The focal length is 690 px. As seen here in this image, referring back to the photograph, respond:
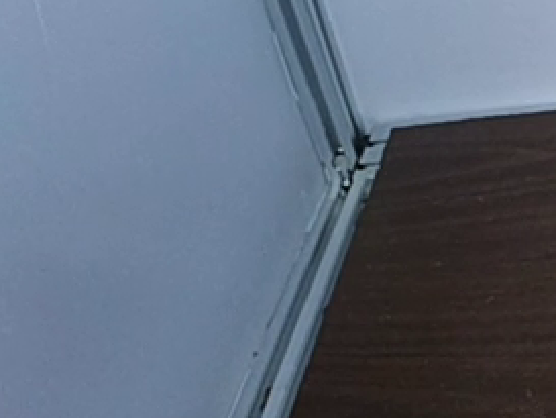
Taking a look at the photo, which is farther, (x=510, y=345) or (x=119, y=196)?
(x=119, y=196)

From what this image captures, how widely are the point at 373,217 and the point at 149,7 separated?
0.575 ft

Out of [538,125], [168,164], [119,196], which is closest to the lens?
[119,196]

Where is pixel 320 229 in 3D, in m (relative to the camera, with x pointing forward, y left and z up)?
(0.442, -0.028, -0.013)

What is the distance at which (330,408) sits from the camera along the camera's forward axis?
0.30 metres

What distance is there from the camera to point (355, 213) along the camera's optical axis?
41.7 cm

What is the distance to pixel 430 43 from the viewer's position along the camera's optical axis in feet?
1.54

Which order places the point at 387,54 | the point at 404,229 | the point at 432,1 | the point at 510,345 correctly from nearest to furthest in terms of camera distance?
the point at 510,345 → the point at 404,229 → the point at 432,1 → the point at 387,54

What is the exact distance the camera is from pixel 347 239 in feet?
1.31

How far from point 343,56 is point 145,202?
0.23 meters

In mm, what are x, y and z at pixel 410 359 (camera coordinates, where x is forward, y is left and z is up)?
(302, -59, -69)

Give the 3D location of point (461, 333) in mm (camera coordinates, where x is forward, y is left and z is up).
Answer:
(302, -83, -57)

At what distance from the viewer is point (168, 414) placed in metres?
0.31

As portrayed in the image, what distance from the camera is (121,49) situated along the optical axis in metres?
0.32

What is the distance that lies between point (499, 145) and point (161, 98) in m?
0.21

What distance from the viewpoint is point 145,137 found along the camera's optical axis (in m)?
0.33

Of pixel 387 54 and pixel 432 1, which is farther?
pixel 387 54

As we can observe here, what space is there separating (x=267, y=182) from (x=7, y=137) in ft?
0.68

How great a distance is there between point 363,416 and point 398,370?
2.8cm

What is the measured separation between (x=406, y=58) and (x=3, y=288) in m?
0.34

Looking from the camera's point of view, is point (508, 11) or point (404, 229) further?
point (508, 11)

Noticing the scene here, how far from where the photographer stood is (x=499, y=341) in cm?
28.9

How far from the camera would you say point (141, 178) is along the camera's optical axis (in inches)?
12.71
